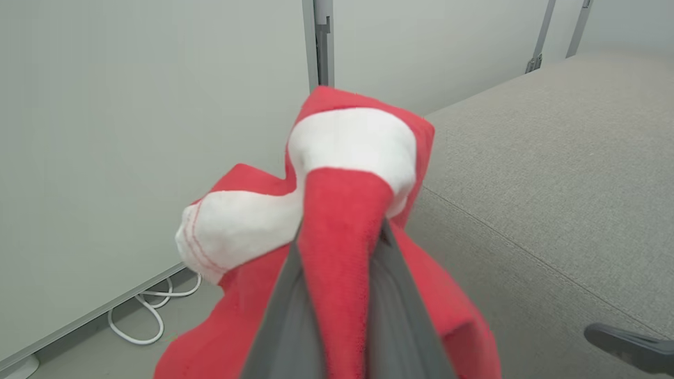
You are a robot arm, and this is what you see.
At what distance from the camera does the spot at [452, 220] appear? No need to be exact.
Answer:
46 cm.
How much distance separates the camera from the spot at [175, 138]? No need to be exact.
Answer:
61 cm.
What depth would a depth sensor at the camera report for the spot at [551, 316]? No need to be exact.
Answer:
37 cm.
